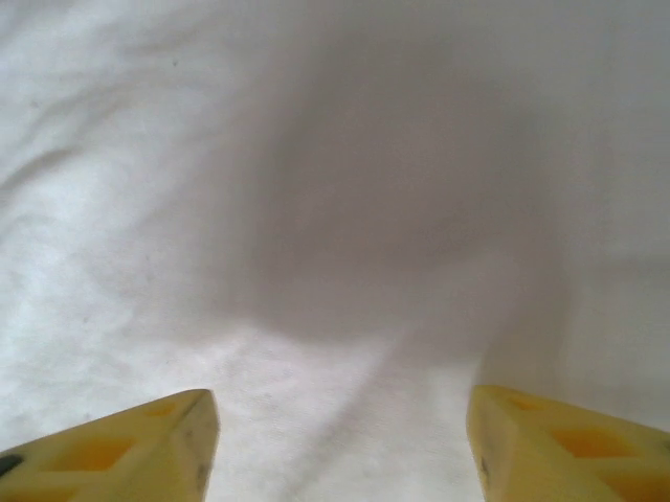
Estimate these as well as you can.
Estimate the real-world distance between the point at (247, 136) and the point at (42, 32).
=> The distance is about 0.079 m.
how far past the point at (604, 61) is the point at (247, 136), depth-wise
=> Looks like 0.022 m.
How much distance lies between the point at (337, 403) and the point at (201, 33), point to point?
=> About 0.110 m.
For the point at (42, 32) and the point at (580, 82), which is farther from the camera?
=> The point at (42, 32) is deeper.
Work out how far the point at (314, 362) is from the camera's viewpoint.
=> I'd say 0.112 m.
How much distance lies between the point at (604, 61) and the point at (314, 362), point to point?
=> Somewhere around 0.101 m.
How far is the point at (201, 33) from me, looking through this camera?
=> Its depth is about 0.115 m.
